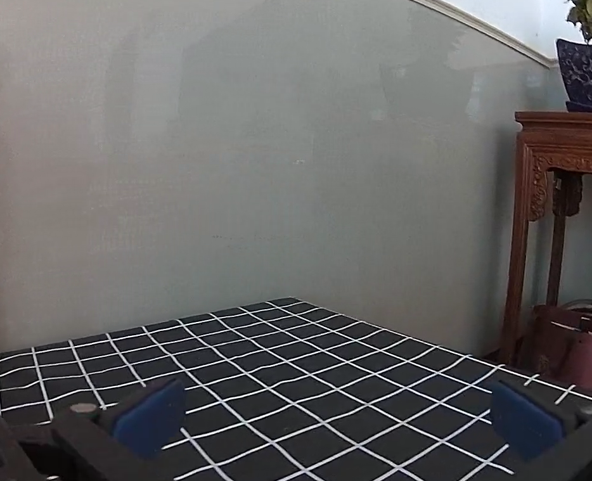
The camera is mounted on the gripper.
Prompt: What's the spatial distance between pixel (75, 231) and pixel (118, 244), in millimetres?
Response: roughly 55 millimetres

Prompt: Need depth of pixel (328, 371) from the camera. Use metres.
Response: roughly 0.414 metres

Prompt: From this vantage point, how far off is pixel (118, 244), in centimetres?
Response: roughly 52.6 centimetres

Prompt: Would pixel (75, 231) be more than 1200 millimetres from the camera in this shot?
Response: no

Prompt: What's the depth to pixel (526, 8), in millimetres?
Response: roughly 1057 millimetres

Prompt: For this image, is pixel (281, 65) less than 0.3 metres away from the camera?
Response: no

